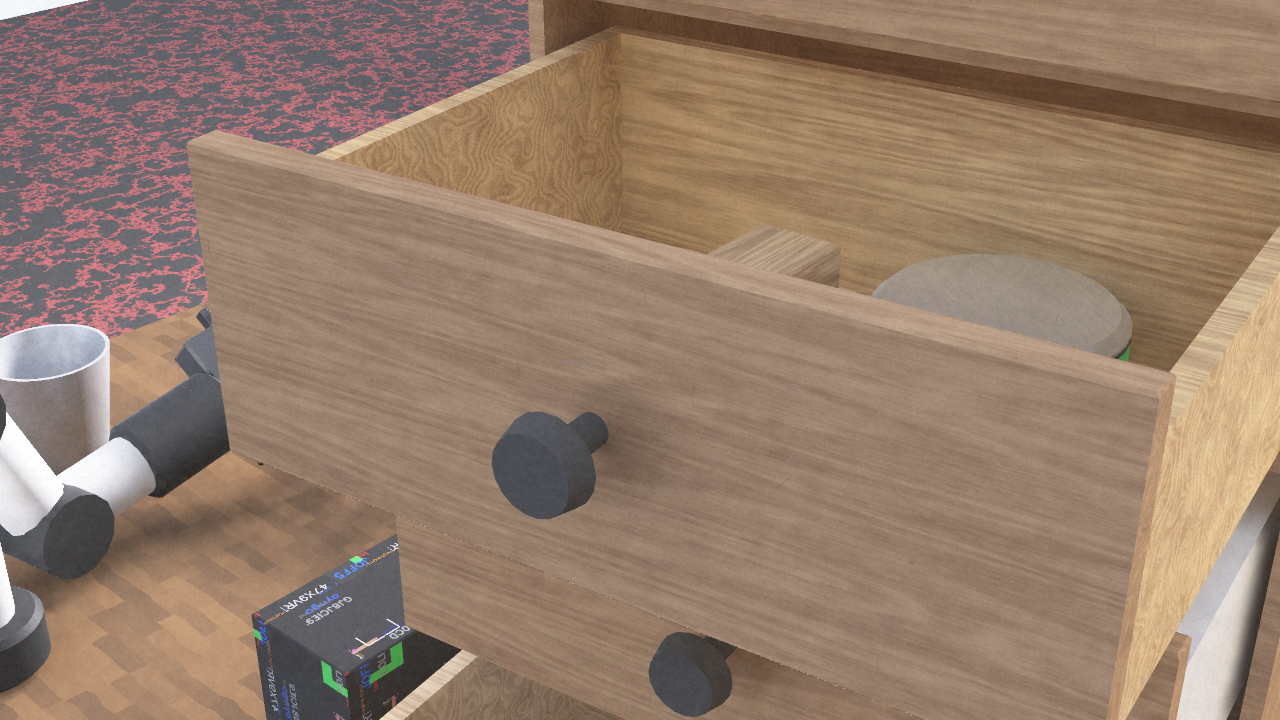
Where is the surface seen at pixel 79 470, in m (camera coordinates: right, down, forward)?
(-0.366, 0.072, 1.054)

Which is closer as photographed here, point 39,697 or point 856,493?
point 856,493

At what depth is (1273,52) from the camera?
1.496 feet

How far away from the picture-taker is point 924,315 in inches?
14.33

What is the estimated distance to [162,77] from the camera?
4.79m

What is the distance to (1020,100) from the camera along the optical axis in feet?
1.83

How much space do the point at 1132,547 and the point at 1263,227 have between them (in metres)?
0.21

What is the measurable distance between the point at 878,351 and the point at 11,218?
12.526 feet

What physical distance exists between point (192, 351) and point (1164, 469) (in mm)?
874

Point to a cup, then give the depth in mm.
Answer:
(60, 401), 1142 mm

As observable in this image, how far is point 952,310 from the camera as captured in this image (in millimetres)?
523

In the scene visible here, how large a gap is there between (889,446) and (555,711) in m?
0.39

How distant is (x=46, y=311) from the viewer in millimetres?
3390

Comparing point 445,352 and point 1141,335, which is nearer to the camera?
point 445,352

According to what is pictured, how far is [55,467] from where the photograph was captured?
1.17m

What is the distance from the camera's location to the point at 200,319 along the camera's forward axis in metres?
1.15

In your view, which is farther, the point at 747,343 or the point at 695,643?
the point at 695,643

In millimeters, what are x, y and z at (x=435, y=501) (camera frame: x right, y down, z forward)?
(-60, 41, 471)
